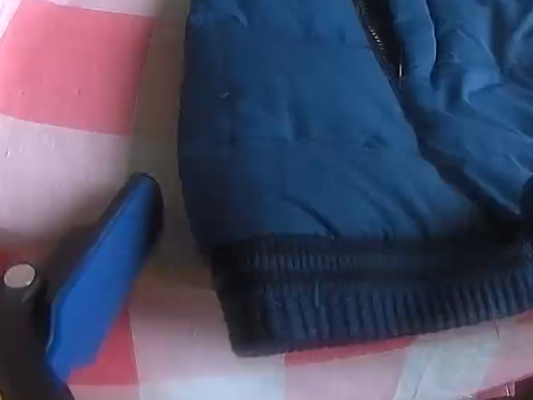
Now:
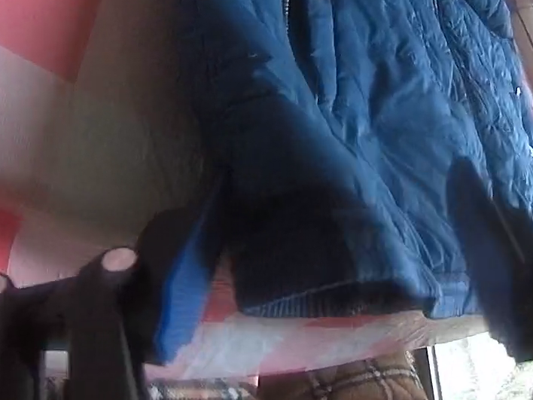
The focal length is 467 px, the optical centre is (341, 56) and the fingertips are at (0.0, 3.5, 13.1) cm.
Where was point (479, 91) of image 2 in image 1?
out of view
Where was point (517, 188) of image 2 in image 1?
out of view
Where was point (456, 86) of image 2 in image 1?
out of view
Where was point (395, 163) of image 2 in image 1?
out of view
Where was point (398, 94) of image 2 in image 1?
[523, 29]
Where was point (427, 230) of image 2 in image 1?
out of view
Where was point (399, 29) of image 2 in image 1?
out of view
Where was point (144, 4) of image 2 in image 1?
[182, 44]
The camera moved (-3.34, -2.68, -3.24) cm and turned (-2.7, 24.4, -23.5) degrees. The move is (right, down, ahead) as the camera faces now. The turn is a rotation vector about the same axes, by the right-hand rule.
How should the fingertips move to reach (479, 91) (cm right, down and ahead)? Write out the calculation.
In image 1: out of view, so can't triangulate
Estimated depth ≈ 37.3 cm
Right of the camera ≈ 11.4 cm
Down from the camera ≈ 2.9 cm
From the fingertips = (right, down, depth) - fingertips = (11.4, 2.9, 37.3) - (0.0, 3.5, 13.1) = (11.4, -0.6, 24.2) cm
Between the fingers? no
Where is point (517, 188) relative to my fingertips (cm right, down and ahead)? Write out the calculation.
In image 1: out of view, so can't triangulate
Estimated depth ≈ 32.9 cm
Right of the camera ≈ 13.5 cm
Down from the camera ≈ 10.1 cm
From the fingertips = (right, down, depth) - fingertips = (13.5, 10.1, 32.9) - (0.0, 3.5, 13.1) = (13.5, 6.6, 19.8) cm
Between the fingers? no
